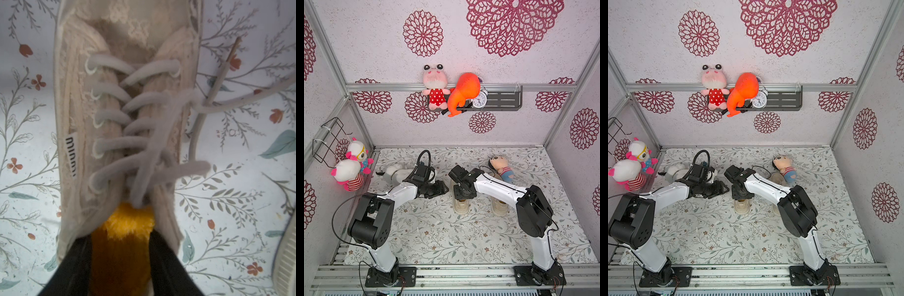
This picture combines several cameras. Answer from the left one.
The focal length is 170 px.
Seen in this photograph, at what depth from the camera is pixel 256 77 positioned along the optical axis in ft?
0.51

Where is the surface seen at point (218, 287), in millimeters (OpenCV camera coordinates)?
(69, 131, 184)

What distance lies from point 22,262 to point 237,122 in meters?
0.24

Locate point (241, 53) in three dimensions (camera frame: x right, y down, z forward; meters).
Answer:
(0.074, -0.072, 0.149)

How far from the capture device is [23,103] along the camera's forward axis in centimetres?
13.1

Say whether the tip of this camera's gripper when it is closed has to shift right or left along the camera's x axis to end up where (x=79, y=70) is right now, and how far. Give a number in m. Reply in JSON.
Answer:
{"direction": "left", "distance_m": 0.023}

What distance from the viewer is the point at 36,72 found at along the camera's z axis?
129 mm

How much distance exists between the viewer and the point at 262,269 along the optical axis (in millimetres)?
186

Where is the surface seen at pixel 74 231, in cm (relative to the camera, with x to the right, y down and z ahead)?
(-3.6, 3.8, 7.7)

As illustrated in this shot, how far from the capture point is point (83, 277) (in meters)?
0.07

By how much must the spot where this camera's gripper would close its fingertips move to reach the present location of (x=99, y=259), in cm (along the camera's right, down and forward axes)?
(-0.8, 0.3, -1.5)

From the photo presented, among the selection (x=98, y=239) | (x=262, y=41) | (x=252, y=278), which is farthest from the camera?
(x=252, y=278)

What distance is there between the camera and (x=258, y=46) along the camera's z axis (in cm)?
15.0

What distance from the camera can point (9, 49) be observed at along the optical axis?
12.3 cm

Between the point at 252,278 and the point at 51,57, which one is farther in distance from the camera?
the point at 252,278

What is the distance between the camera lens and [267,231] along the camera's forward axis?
179 millimetres

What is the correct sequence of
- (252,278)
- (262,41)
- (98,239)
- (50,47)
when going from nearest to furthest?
(98,239), (50,47), (262,41), (252,278)

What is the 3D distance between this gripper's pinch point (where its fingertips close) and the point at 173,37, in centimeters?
11.1

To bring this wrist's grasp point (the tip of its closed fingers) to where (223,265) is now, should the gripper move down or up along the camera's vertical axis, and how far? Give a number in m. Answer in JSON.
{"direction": "down", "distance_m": 0.060}

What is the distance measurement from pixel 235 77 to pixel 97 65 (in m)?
0.12

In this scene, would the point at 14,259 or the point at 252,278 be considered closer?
the point at 14,259

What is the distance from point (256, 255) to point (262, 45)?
0.584 ft

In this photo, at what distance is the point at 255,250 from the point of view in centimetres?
18.1

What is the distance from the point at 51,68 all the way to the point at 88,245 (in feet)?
0.43

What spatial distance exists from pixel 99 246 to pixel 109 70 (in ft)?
0.28
